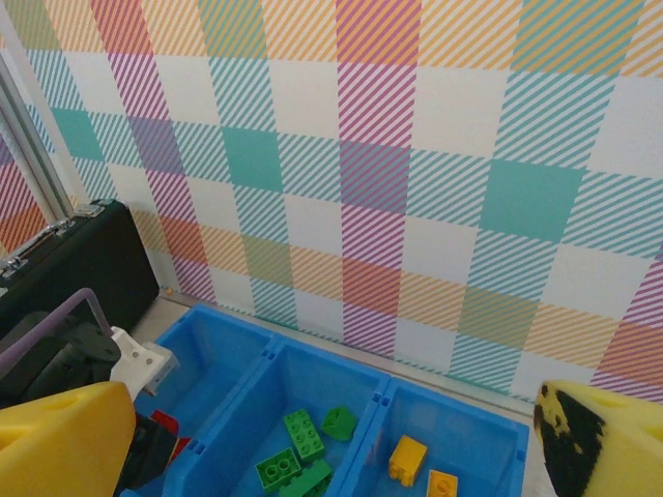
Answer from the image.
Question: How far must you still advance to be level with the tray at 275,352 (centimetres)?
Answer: 34.3 centimetres

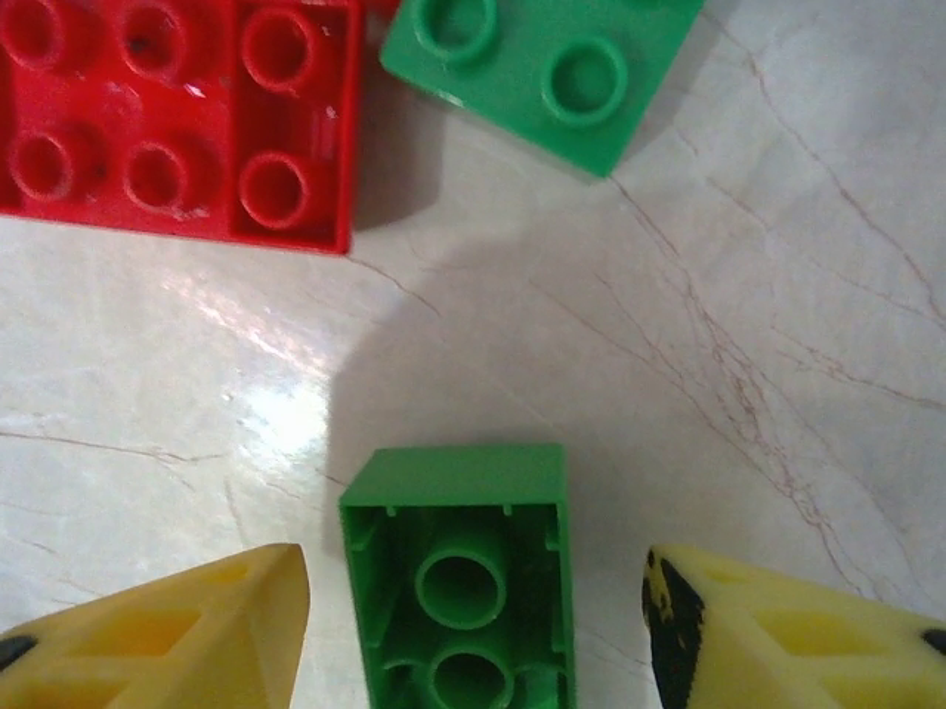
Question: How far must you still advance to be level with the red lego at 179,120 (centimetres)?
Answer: 1.3 centimetres

